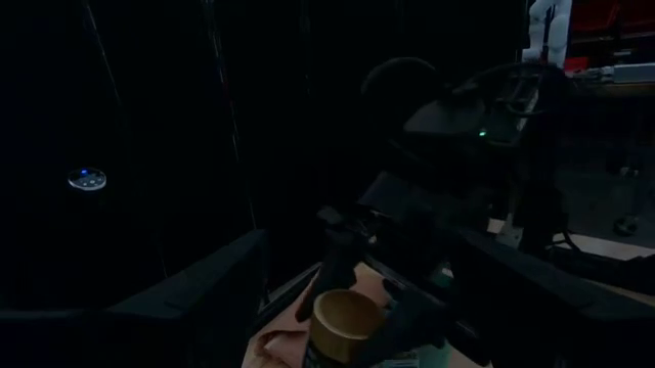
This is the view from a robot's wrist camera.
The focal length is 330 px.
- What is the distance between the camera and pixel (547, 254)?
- 2.3 feet
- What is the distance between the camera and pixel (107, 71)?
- 4.0 feet
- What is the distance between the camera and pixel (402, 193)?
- 0.8 feet
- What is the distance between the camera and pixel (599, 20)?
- 10.5 feet
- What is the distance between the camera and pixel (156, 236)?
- 4.7 feet
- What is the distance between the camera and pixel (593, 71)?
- 7.1 feet
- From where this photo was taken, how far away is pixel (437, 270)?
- 0.9 feet
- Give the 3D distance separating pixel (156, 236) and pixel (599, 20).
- 13.9 feet
